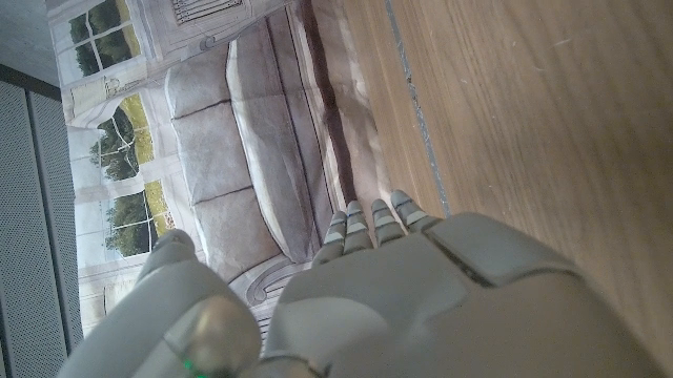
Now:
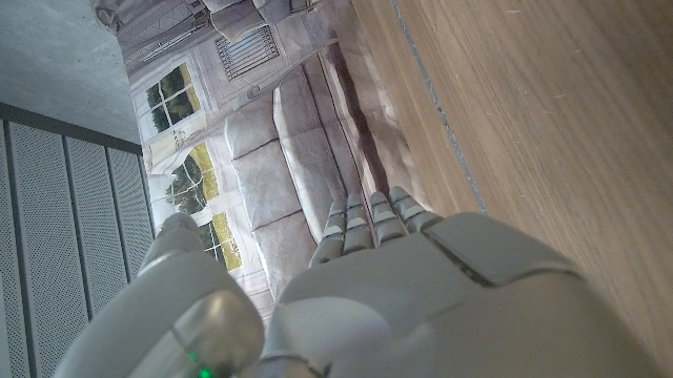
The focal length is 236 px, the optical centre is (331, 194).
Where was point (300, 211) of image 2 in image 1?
[250, 187]
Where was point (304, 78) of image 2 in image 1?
[267, 33]
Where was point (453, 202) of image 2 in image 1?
[414, 190]
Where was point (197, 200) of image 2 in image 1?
[129, 163]
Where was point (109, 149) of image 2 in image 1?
[32, 94]
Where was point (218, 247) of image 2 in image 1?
[151, 221]
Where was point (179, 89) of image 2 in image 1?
[113, 26]
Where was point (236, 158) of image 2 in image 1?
[177, 117]
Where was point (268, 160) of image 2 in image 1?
[217, 124]
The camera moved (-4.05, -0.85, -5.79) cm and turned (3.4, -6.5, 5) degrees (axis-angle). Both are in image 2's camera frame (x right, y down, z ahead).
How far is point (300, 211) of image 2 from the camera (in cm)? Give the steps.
In image 1: (250, 187)
Lens distortion: small
Corrected for the turn = (250, 187) rotated by (-3.4, 6.5, -5) degrees = (279, 207)
Disparity in x = 279 - 300 = -21 px
Pixels from centre = 279 - 331 = -52 px
Depth = (focal length * move right - pixels from centre * move ahead) / disparity = (236 * (-4.05) - (-52) * (-5.79)) / (-21) = (-955.8 - 301.08) / (-21) = -1256.88 / (-21) = 59.9 cm
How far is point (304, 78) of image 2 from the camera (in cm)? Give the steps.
In image 1: (267, 33)
Lens distortion: small, but non-square pixels can throw off triangulation
Depth by eye ≈ 64.2 cm
